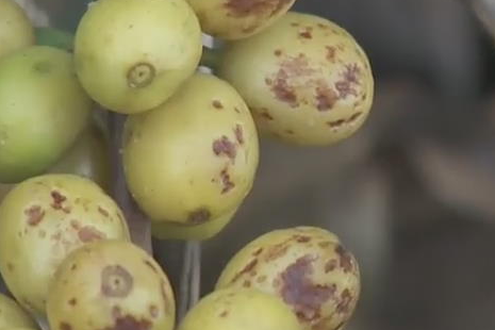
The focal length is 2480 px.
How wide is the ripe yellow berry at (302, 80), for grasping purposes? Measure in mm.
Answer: 13 mm
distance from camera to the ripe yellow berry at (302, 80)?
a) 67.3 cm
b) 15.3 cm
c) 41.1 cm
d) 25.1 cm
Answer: d
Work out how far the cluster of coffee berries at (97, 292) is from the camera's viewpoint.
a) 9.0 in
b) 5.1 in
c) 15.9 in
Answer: a
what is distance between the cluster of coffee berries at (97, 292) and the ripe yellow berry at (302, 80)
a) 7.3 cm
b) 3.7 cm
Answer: b
